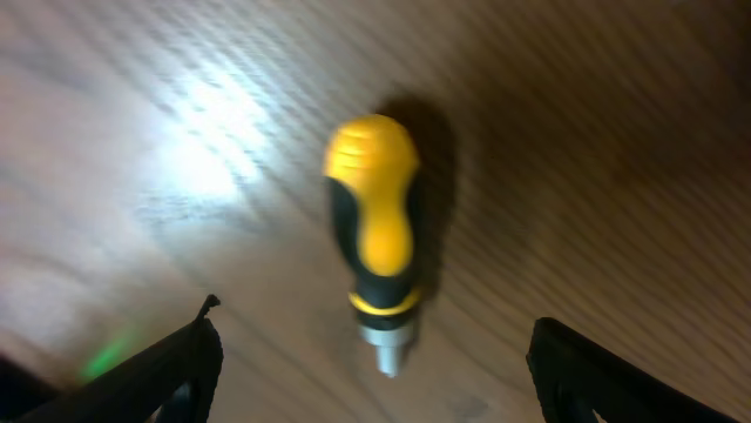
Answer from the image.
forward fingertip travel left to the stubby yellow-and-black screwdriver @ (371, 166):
1.2 in.
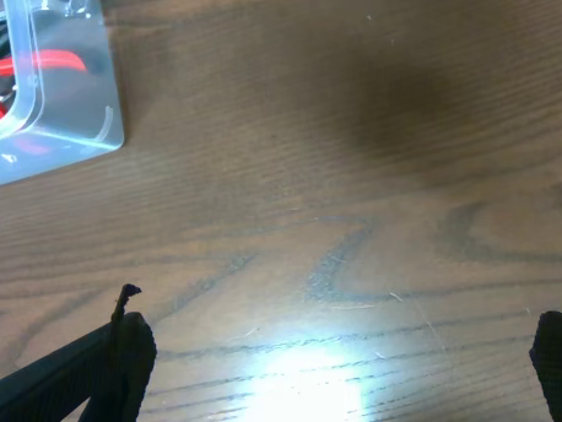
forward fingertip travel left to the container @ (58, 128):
5.9 in.
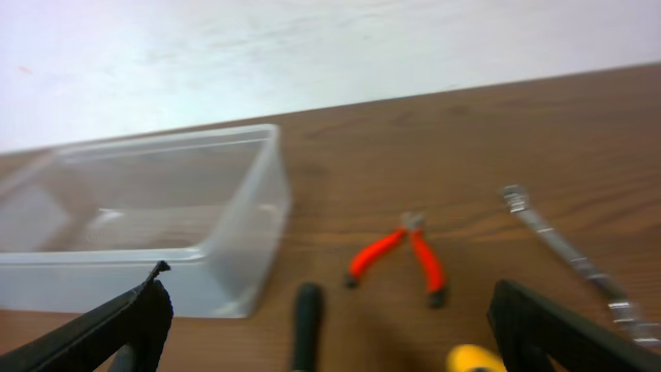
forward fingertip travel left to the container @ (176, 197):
12.2 in.
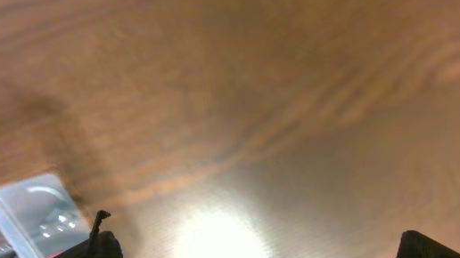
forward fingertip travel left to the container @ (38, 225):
6.1 in.
